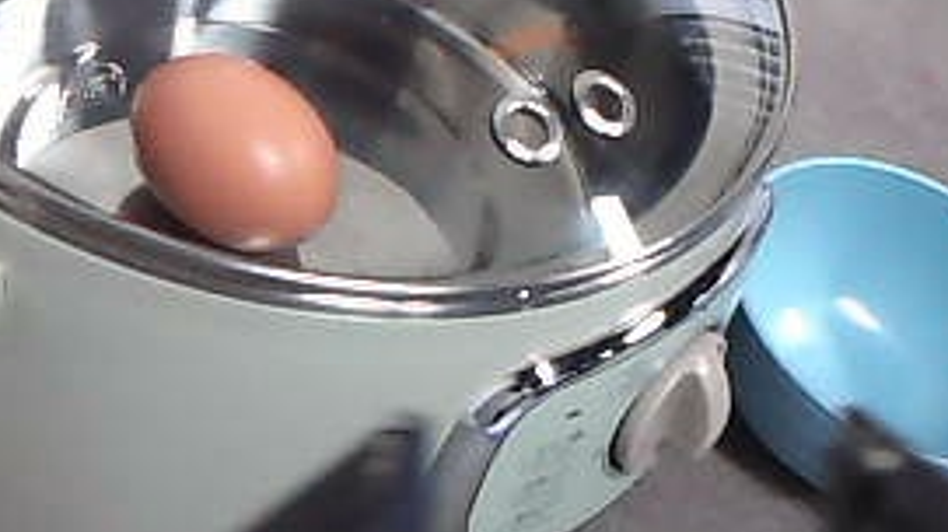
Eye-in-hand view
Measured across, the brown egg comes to 2 inches.
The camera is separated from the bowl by 20 inches.
